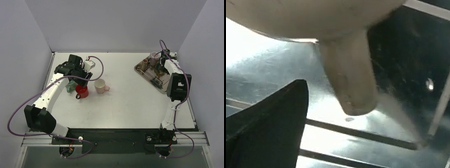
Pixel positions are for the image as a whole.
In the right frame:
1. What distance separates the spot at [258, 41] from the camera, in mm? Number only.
185
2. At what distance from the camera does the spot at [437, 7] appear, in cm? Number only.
17.5
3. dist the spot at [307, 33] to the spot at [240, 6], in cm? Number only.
2.1
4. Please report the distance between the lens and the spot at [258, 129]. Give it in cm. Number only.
9.7
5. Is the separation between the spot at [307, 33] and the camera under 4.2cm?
nope
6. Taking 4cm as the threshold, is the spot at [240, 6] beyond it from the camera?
yep
